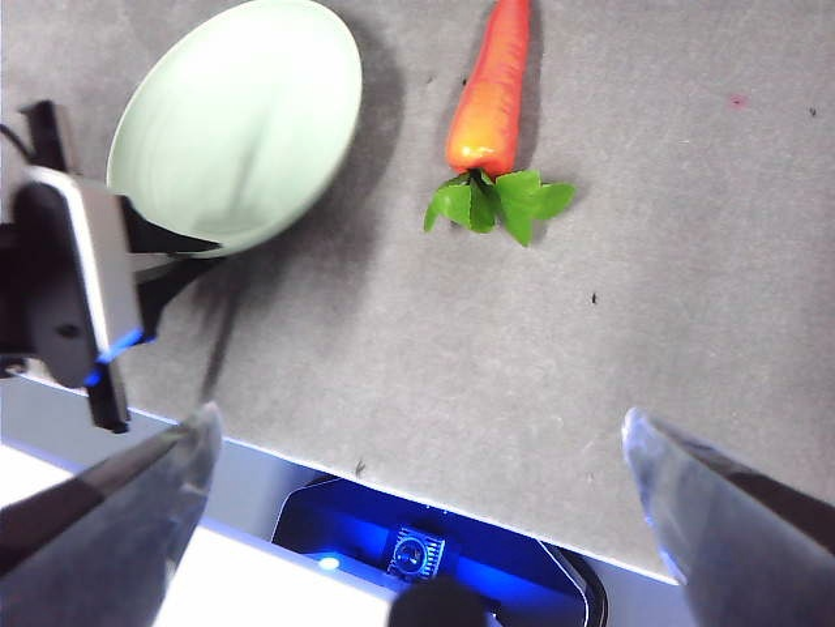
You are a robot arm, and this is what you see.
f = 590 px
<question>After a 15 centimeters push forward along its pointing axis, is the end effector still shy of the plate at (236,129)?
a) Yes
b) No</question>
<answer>a</answer>
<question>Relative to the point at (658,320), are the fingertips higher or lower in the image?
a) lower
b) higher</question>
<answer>a</answer>
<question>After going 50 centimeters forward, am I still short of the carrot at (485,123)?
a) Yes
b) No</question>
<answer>b</answer>
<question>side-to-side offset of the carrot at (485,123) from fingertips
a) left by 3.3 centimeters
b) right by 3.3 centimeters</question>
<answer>b</answer>
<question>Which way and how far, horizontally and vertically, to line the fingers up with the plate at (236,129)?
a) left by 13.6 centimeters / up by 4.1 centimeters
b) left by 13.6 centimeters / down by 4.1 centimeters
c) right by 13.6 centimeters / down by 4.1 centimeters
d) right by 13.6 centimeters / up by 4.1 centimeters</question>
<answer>a</answer>
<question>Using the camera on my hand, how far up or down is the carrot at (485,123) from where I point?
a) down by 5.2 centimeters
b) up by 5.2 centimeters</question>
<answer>b</answer>
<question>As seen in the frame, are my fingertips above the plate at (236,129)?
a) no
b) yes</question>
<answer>a</answer>
